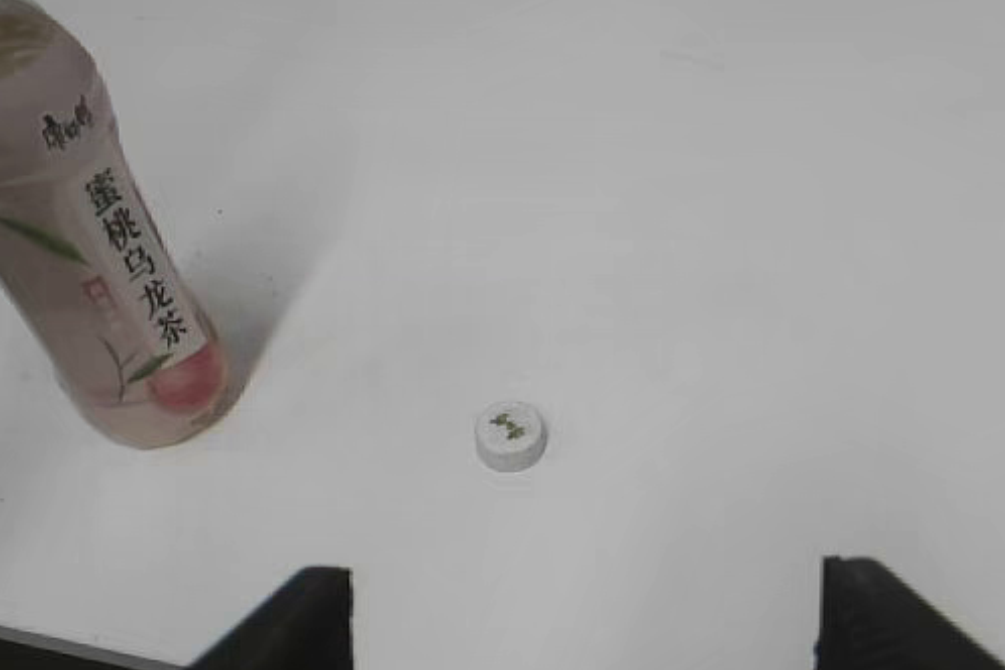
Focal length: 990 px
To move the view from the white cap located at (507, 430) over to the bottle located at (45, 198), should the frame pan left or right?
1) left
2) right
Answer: 1
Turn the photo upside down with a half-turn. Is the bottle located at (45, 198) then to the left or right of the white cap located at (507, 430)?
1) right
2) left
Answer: 1
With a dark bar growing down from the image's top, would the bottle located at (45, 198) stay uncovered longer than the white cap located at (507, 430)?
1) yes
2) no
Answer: 2
